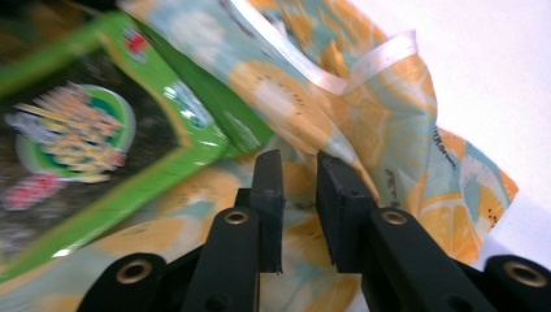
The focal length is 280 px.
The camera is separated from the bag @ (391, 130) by 92 millimetres.
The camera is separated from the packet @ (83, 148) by 136 millimetres.
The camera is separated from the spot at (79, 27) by 157 millimetres.
